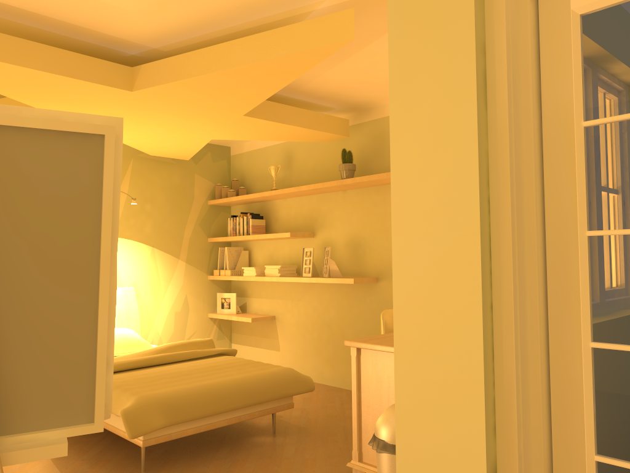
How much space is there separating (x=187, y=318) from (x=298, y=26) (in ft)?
12.1

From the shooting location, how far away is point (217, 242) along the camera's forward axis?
5914 millimetres

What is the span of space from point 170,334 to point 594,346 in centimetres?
454

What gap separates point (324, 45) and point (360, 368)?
1.59m

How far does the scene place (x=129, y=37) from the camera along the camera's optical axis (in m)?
3.11

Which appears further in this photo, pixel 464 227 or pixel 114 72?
pixel 114 72

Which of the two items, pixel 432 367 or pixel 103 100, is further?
pixel 103 100

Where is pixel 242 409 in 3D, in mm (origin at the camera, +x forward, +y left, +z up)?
(3252, 435, -1029)

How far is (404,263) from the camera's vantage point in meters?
1.87

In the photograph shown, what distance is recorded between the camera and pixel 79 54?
3074mm

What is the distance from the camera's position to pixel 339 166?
14.9 ft

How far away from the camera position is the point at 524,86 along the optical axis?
1.73m

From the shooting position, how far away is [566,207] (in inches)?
65.6

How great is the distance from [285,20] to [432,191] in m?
1.59

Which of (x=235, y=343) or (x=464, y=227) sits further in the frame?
(x=235, y=343)

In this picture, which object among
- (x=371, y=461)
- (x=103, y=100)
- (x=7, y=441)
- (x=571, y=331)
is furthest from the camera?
(x=103, y=100)

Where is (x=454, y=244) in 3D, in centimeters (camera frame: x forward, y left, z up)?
(173, -44, -3)

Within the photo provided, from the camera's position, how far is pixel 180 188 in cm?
563

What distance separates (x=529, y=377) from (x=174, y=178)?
14.9 feet

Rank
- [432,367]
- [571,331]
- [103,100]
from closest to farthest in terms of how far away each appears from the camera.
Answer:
[571,331] → [432,367] → [103,100]

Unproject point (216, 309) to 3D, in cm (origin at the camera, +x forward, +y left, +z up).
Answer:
(587, 106, -78)

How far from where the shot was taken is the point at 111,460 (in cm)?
311

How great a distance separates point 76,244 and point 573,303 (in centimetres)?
139
